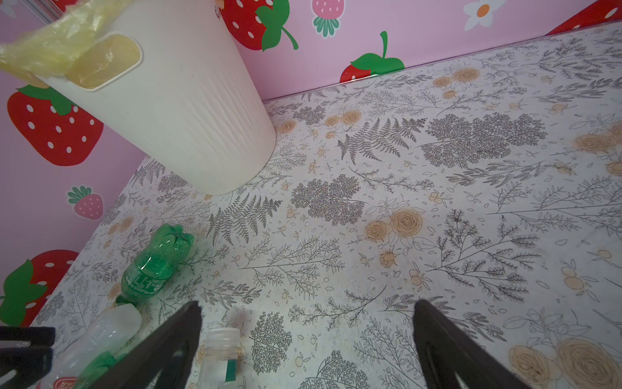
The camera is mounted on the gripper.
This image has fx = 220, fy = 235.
Q1. In terms of depth, which comes first from the camera: the spot at pixel (187, 363) or the spot at pixel (106, 199)? Tell me briefly.
A1. It looks like the spot at pixel (187, 363) is nearer.

Q2. In this picture, how far from the camera is the spot at pixel (511, 80)? Tell me briefly.
A2. The spot at pixel (511, 80) sits about 36.1cm away.

Q3. What distance is there between the spot at pixel (468, 53) and the spot at pixel (545, 88)? Tell me briefly.
A3. About 17.4cm, straight-line.

